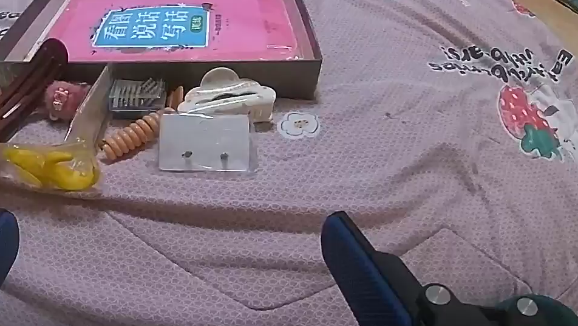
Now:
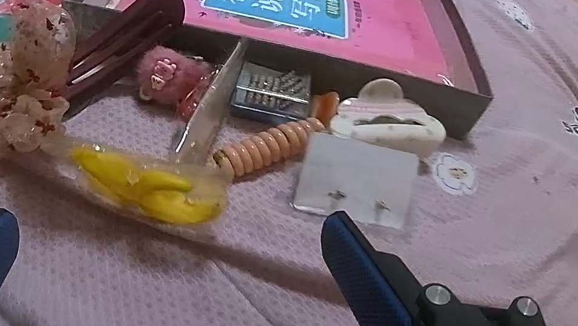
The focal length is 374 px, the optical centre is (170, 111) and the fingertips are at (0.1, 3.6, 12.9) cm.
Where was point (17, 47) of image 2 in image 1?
out of view
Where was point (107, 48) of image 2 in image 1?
[23, 89]
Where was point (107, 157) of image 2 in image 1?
[24, 152]
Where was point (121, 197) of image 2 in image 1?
[39, 179]
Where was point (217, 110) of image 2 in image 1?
[96, 115]
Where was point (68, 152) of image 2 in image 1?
[2, 156]
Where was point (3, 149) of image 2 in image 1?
out of view
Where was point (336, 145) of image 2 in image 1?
[180, 121]
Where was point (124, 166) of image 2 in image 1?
[34, 155]
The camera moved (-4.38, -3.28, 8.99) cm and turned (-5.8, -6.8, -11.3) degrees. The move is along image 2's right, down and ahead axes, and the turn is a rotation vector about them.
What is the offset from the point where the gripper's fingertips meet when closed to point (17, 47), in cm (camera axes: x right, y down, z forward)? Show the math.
Same point in image 1: out of view, so can't triangulate
Depth ≈ 18.3 cm
Right of the camera ≈ -8.0 cm
Down from the camera ≈ -3.4 cm
From the fingertips = (right, down, depth) - fingertips = (-8.0, -3.4, 18.3) - (0.1, 3.6, 12.9) = (-8.1, -7.0, 5.4) cm
Would the fingertips close on that exact spot? no
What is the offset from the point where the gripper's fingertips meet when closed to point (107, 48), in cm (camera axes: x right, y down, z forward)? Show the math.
Same point in image 1: (23, 89)
Lens distortion: too large to triangulate
Depth ≈ 22.2 cm
Right of the camera = (x - centre x) · depth / focal length = (107 - 170) · 22.2 / 374 = -3.7 cm
Down from the camera = (y - centre y) · depth / focal length = (48 - 111) · 22.2 / 374 = -3.7 cm
From the fingertips = (right, down, depth) - fingertips = (-3.7, -3.7, 22.2) - (0.1, 3.6, 12.9) = (-3.8, -7.3, 9.3) cm
Would the fingertips close on that exact spot? no
